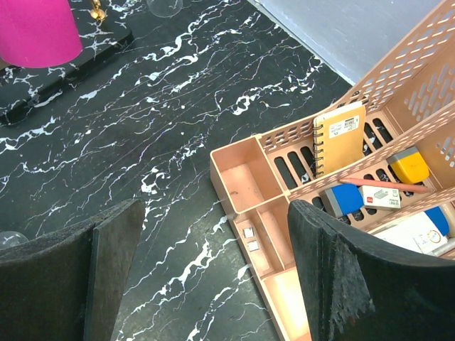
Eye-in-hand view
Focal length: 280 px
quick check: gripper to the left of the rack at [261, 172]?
Yep
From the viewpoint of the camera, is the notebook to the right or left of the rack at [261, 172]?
Right
